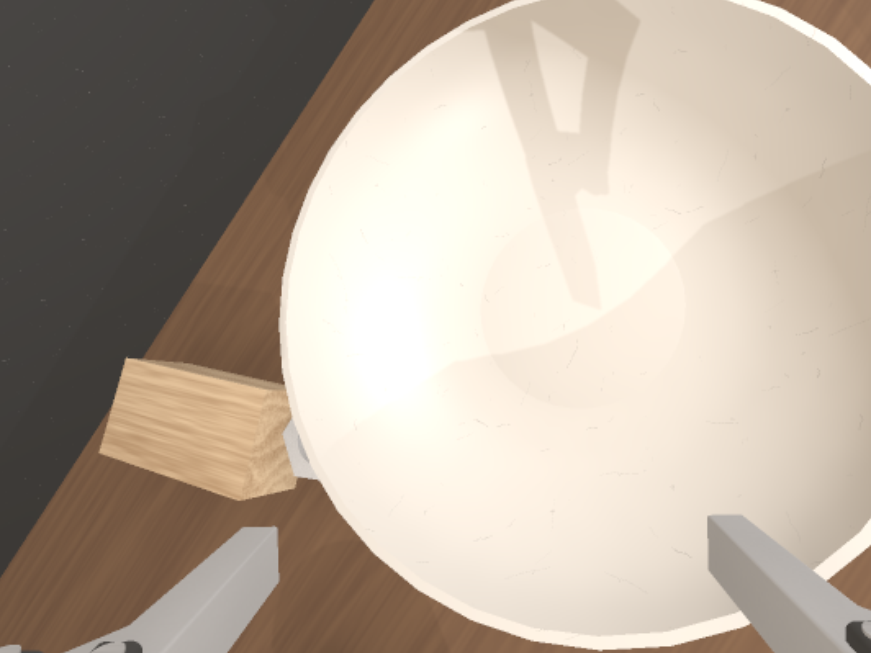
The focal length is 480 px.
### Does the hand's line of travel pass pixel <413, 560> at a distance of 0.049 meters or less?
yes

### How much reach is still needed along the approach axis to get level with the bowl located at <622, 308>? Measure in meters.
0.068 meters

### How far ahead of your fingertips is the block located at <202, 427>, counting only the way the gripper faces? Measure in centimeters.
8.8 centimeters

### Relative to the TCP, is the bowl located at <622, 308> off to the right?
yes

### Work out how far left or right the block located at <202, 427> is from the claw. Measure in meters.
left 0.120 meters

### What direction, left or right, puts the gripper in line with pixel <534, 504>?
right

